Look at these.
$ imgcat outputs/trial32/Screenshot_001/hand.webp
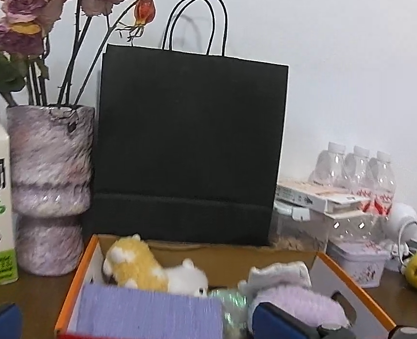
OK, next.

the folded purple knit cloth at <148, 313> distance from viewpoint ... 12.5 in
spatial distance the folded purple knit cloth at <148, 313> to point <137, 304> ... 0.6 in
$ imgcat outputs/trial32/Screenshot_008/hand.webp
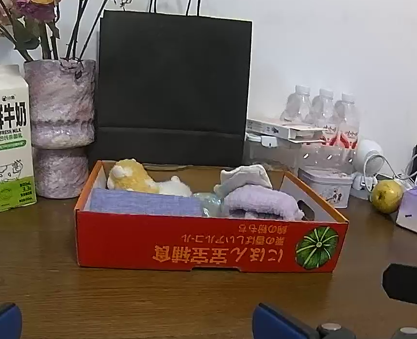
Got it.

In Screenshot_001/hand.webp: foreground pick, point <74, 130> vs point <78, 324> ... point <78, 324>
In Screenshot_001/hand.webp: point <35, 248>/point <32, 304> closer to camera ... point <32, 304>
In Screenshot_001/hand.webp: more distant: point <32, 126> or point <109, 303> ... point <32, 126>
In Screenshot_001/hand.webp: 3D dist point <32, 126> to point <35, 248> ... 6.6 in
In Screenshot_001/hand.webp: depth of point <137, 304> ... 12.8 in
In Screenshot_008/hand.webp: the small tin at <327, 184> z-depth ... 26.5 in
